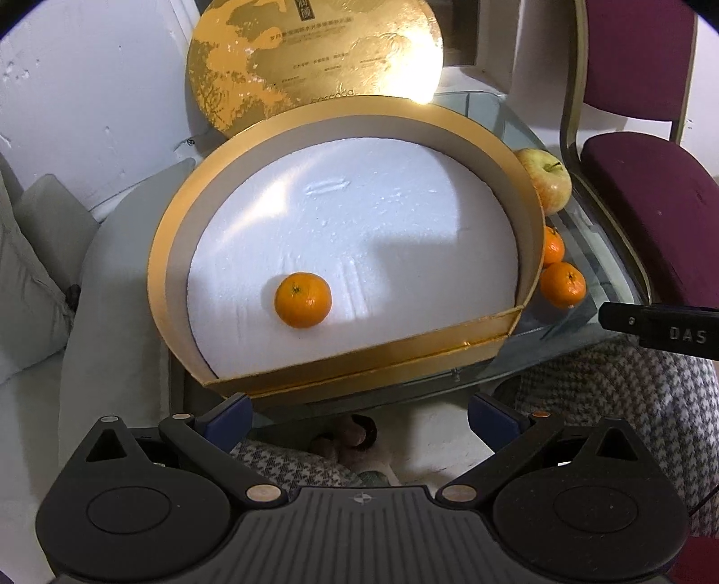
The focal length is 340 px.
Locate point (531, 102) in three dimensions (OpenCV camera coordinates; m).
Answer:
(0.313, -0.399, 0.479)

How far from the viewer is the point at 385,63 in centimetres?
35.9

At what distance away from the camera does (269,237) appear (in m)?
0.339

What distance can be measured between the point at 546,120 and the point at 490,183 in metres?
0.366

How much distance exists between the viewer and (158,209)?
1.266 ft

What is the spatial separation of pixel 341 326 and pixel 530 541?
0.250 meters

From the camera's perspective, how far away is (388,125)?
0.365 metres

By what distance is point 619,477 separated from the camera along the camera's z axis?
52 millimetres

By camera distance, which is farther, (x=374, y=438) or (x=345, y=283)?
(x=374, y=438)

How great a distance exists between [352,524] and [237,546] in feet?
0.068

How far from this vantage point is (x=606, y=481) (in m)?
0.052

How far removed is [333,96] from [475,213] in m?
0.247

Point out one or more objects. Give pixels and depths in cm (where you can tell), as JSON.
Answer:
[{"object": "white wall", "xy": [90, 90]}, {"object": "white foam slab", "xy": [360, 216], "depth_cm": 33.6}]

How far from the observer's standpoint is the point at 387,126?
1.208 ft

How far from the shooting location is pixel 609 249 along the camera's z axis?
0.341 metres

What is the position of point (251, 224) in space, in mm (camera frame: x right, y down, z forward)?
(-127, -101, 351)

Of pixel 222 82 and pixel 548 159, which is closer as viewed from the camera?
pixel 548 159

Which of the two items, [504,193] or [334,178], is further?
[334,178]
